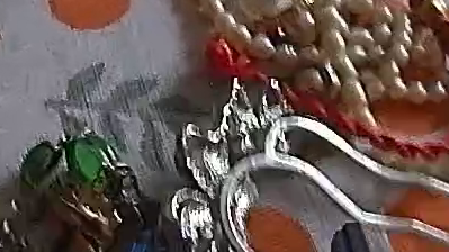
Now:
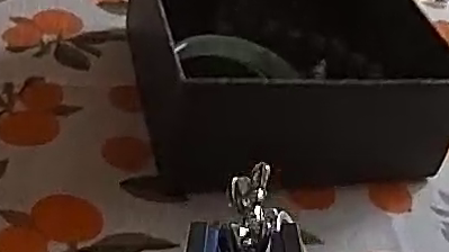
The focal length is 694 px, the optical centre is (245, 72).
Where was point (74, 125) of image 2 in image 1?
out of view
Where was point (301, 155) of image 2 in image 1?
out of view
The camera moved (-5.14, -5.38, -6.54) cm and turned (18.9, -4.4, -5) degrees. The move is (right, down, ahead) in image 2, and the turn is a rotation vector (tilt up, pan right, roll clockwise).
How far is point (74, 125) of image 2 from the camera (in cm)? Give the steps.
In image 1: out of view, so can't triangulate
Depth by eye ≈ 29.5 cm
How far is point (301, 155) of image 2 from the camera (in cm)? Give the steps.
In image 1: out of view, so can't triangulate
Depth by eye ≈ 27.5 cm
